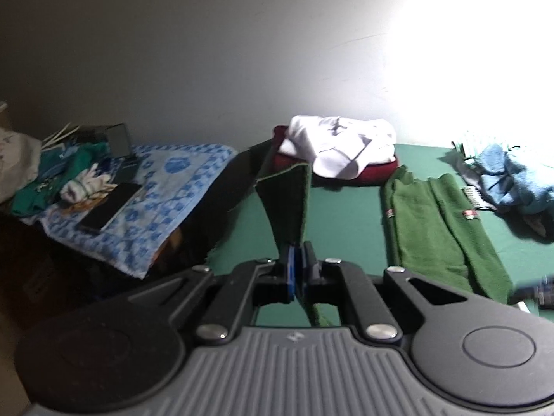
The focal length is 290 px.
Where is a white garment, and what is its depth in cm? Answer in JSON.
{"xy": [340, 148], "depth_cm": 60.0}
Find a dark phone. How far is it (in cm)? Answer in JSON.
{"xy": [111, 206], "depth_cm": 53.3}
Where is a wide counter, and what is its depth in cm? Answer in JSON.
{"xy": [352, 214], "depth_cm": 52.2}
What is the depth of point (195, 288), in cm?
8.0
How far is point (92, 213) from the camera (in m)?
0.51
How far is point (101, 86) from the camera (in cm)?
78.4
